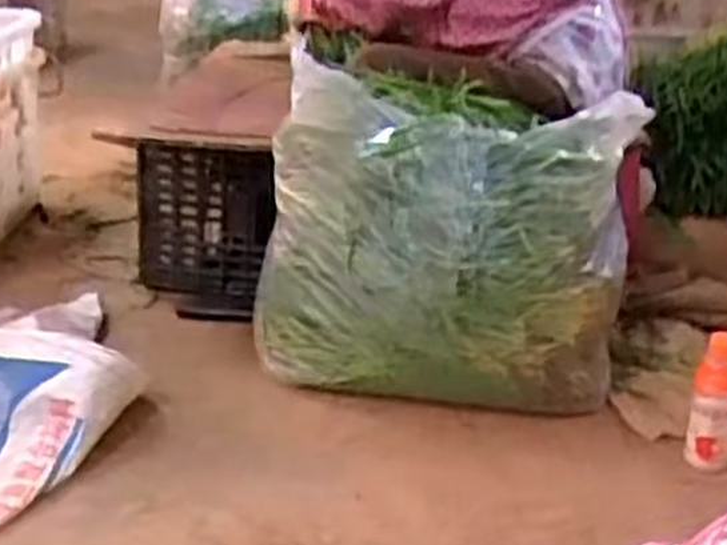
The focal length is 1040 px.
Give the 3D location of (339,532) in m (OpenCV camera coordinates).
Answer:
(-0.029, 0.312, 1.247)

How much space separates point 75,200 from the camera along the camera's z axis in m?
2.23

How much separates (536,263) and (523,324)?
0.09 meters

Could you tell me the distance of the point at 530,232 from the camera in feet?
4.58

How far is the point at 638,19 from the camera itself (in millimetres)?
2502

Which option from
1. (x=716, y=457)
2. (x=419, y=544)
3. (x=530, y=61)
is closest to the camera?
(x=419, y=544)

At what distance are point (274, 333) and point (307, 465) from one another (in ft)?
0.87

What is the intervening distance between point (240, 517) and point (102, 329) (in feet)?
1.79

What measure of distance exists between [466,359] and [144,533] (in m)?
0.48

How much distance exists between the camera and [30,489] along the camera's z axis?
4.300 feet

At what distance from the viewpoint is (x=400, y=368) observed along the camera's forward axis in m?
1.49

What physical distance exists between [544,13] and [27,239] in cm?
105.3

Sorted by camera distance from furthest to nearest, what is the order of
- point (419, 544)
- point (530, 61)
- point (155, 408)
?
1. point (530, 61)
2. point (155, 408)
3. point (419, 544)

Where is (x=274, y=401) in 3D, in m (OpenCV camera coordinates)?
(-0.131, 0.190, 1.532)

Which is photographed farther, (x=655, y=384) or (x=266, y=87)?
(x=266, y=87)

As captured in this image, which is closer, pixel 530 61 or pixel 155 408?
pixel 155 408

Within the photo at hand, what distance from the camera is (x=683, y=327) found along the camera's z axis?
1.70m

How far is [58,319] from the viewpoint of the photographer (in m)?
1.62

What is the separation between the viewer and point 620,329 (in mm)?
1707

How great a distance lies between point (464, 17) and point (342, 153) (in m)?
0.52

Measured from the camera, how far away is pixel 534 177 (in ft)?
4.58

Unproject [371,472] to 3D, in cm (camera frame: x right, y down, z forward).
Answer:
(1.1, 26.1, 135.2)

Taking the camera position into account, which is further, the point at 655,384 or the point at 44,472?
the point at 655,384
